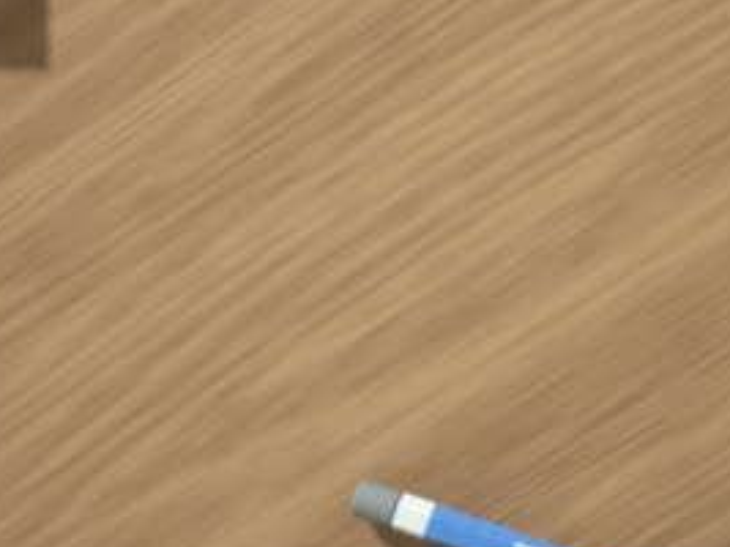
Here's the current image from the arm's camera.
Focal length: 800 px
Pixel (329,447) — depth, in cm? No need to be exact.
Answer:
25 cm
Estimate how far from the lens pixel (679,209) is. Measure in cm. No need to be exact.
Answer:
22 cm
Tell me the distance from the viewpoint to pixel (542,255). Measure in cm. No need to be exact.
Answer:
23 cm
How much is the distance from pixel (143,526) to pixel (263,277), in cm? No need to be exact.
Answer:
9 cm
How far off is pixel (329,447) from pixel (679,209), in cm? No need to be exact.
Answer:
13 cm
